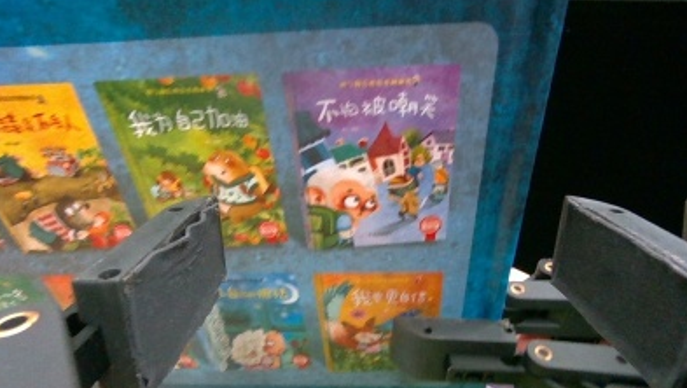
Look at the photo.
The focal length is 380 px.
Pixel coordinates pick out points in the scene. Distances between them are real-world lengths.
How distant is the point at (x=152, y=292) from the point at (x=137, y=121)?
5.1 centimetres.
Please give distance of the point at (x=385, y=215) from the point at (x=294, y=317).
5.3 centimetres.
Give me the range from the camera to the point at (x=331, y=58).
8.7 centimetres.
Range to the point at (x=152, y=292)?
6.5 centimetres.
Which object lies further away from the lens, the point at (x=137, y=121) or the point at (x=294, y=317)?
The point at (x=294, y=317).
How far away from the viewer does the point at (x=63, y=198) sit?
11.0 centimetres.
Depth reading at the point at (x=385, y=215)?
10.7 centimetres.
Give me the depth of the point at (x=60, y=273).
11.4 centimetres.
